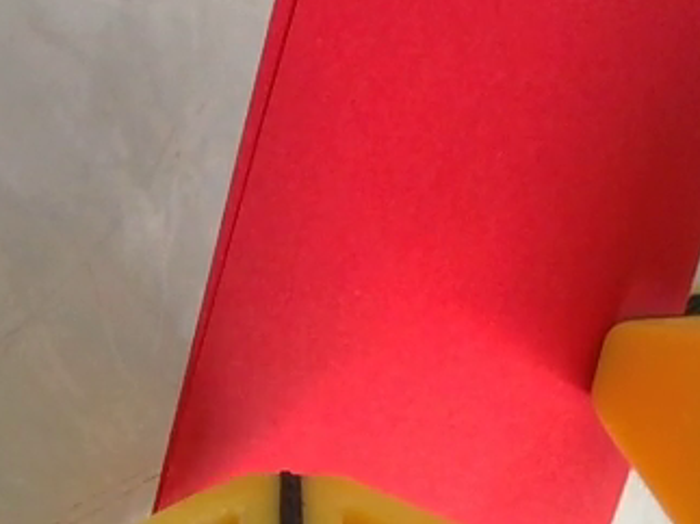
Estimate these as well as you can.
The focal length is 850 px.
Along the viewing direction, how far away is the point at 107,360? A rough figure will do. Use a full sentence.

The distance from the camera to the point at 107,360 is 9 centimetres.

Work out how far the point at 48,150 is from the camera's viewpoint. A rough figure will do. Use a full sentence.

Measured from the camera, the point at 48,150 is 7 centimetres away.

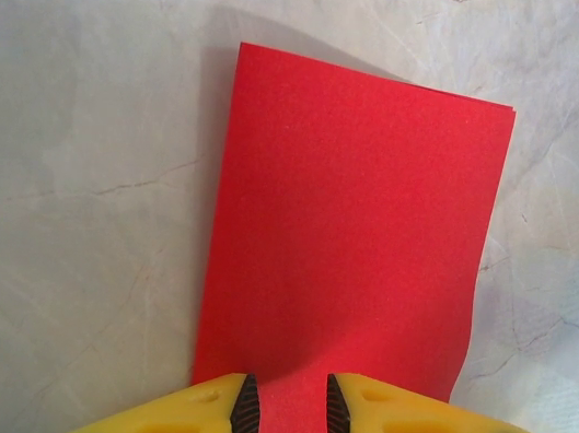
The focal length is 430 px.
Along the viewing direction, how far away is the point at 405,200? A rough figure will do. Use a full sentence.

The distance from the camera to the point at 405,200 is 10 centimetres.

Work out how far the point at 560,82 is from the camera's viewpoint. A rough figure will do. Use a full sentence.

Measured from the camera, the point at 560,82 is 14 centimetres away.

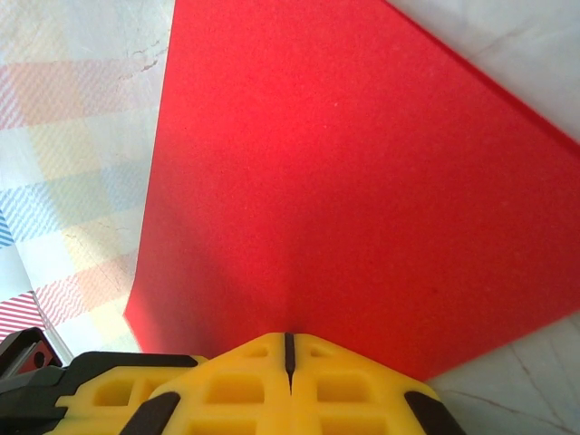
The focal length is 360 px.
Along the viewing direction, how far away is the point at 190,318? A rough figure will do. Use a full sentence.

The distance from the camera to the point at 190,318 is 14 centimetres.

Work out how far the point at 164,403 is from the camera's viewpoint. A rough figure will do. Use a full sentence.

Measured from the camera, the point at 164,403 is 6 centimetres away.

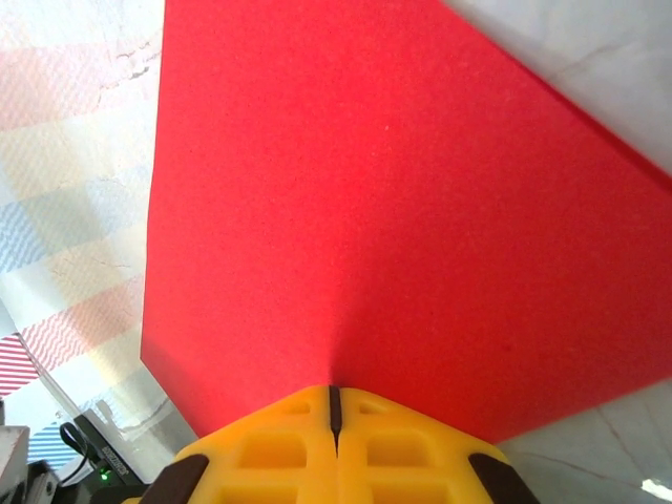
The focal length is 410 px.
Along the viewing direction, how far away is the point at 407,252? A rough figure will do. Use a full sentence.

The distance from the camera to the point at 407,252 is 6 centimetres.

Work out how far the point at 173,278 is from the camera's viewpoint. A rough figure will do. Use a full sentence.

Measured from the camera, the point at 173,278 is 13 centimetres away.

